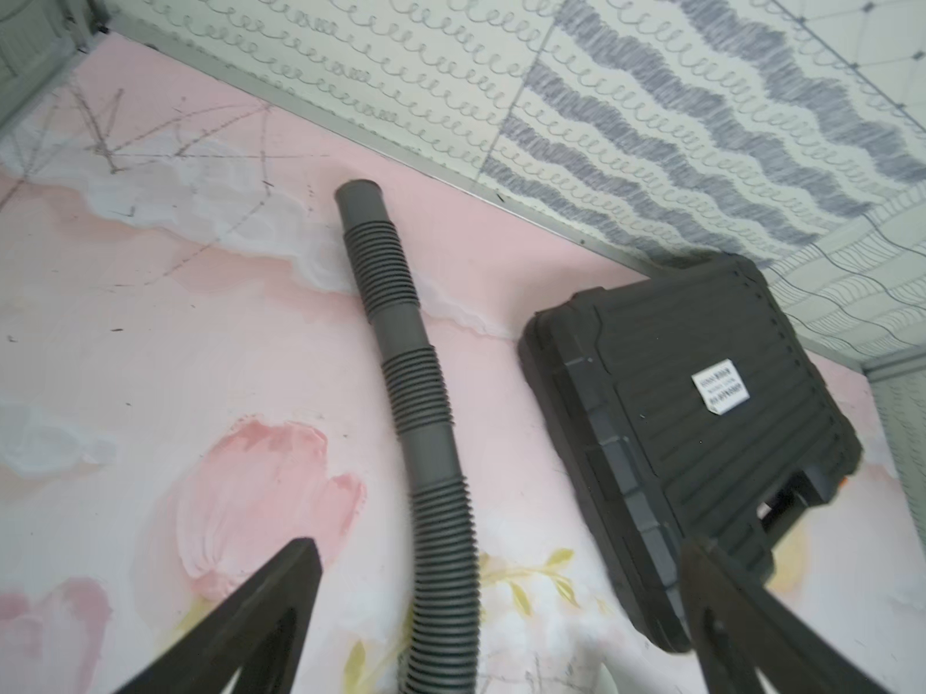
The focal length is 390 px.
- lateral correction for the black ribbed tool case at x=676, y=471 (centimeters; use signs: + is right): +15.0
- remaining gripper advance to the black ribbed tool case at x=676, y=471 (centimeters): 18.2
